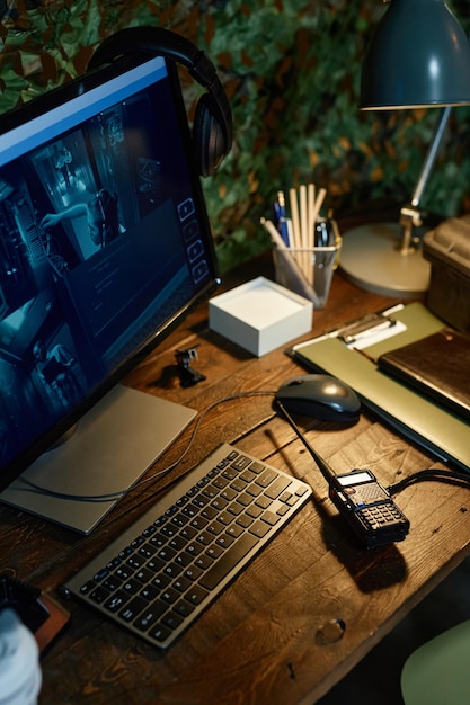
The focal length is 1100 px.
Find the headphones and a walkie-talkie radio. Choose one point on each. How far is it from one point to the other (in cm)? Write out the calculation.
Headphones: at (198, 69), depth: about 128.9 cm
Walkie-talkie radio: at (360, 500), depth: about 121.1 cm
Difference across the image: about 52.7 cm
Depth difference = 128.9 - 121.1 = 7.8 cm
Straight-line distance = sqrt(difference across the image^2 + depth difference^2) = sqrt(52.7^2 + 7.8^2) = 53.3 cm
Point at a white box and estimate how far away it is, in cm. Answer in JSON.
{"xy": [260, 315], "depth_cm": 151.1}
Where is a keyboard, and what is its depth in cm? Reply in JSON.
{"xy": [191, 545], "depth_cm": 117.5}
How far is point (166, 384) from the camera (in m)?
1.441
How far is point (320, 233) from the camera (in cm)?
157.3
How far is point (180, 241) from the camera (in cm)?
137.3
